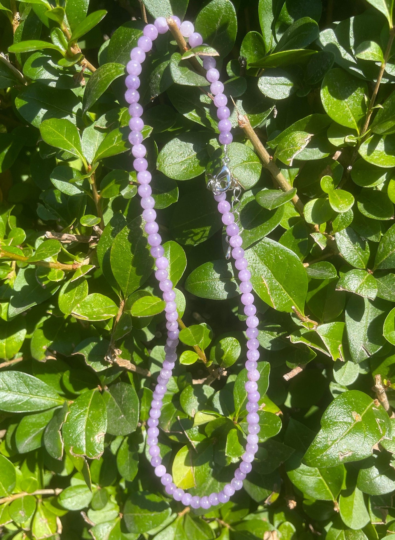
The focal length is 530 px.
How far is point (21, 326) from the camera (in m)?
0.28
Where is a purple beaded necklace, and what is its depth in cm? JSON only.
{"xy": [163, 276], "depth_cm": 24.2}
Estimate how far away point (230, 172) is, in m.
0.23
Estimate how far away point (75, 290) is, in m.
0.24
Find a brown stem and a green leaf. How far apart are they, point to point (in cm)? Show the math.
Brown stem: pixel (268, 160), depth: about 23.5 cm
Green leaf: pixel (348, 431), depth: about 24.0 cm
Difference across the image: about 12.7 cm
Depth difference = 24.0 - 23.5 = 0.5 cm
Distance = sqrt(difference across the image^2 + depth difference^2) = sqrt(12.7^2 + 0.5^2) = 12.7 cm
